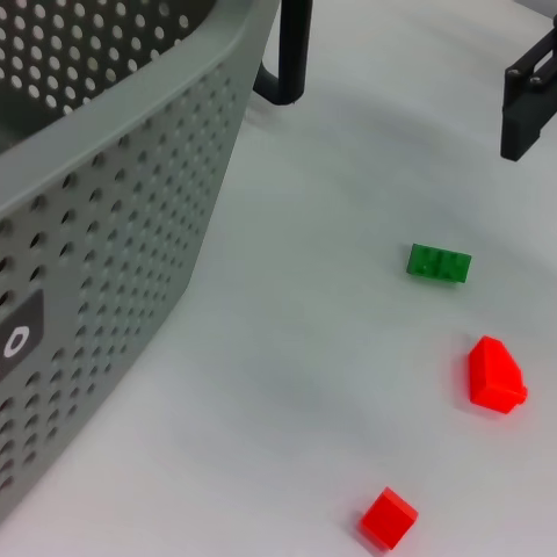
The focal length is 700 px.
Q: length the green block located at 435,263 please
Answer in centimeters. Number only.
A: 3.3
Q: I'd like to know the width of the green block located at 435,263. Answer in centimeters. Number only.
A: 1.6
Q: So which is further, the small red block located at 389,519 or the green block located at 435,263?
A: green block
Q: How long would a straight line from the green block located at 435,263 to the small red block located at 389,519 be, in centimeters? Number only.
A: 16.1
